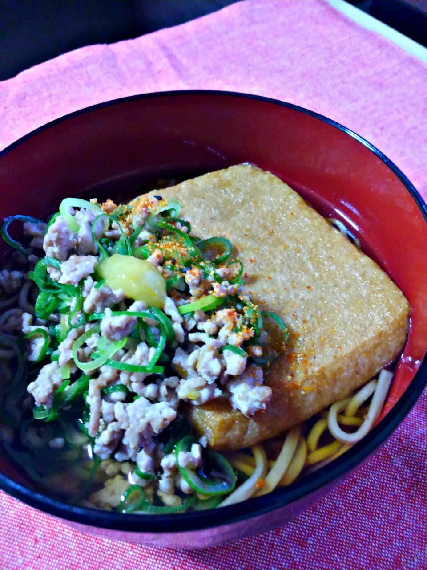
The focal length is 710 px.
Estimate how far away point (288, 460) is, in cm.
21.9
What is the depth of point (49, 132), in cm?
25.4
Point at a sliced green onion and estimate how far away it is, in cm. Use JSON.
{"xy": [144, 506], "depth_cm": 20.2}
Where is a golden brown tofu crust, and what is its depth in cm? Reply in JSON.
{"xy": [302, 295], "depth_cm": 23.7}
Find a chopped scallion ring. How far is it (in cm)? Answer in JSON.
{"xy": [202, 304], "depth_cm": 21.6}
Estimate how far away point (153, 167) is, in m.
0.288
